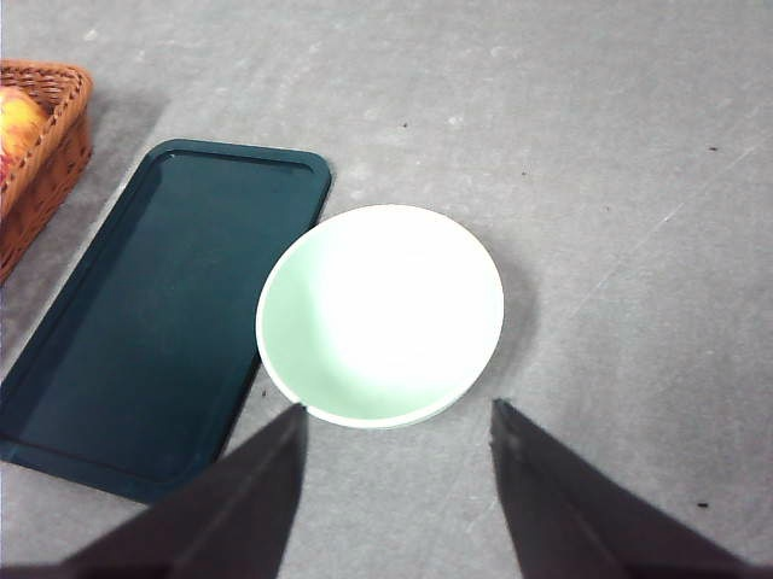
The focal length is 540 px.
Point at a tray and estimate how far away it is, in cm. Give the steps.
Position in the image: (156, 314)
Endpoints: (86, 484), (223, 144)
Size in the image = sqrt((223 - 86)^2 + (484 - 144)^2) = 367 px
Actual size ≈ 26.5 cm
Depth = focal length * actual size / size in the image = 540 * 26.5 / 367 = 39.0 cm
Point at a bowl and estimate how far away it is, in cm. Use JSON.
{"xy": [381, 314], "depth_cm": 35.8}
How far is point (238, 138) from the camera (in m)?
0.458
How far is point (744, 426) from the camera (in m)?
0.291
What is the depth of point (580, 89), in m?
0.432
